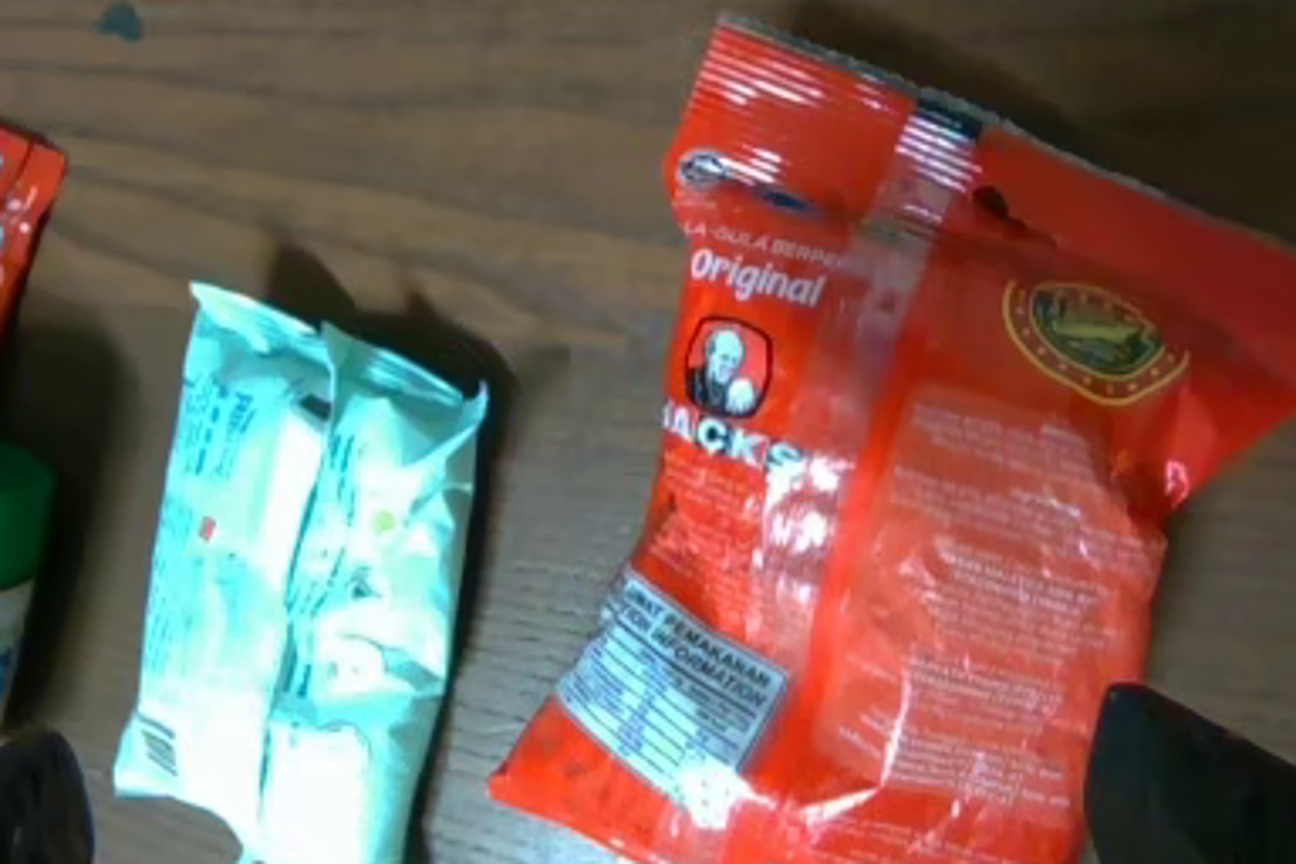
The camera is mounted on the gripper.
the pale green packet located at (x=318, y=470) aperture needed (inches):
3
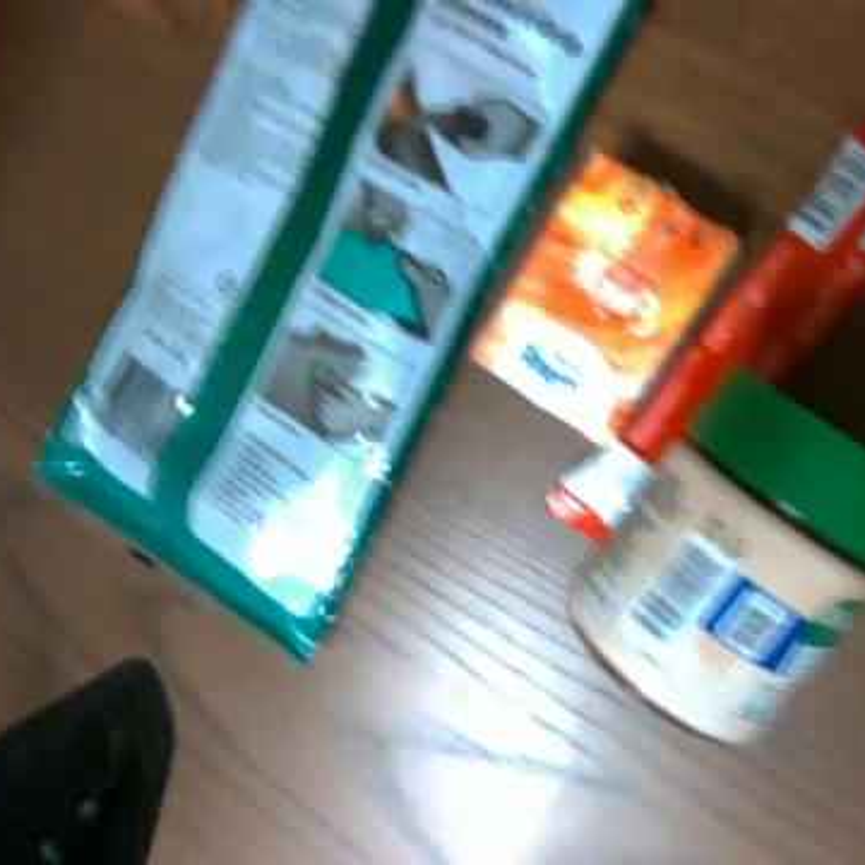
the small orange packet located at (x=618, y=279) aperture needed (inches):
2
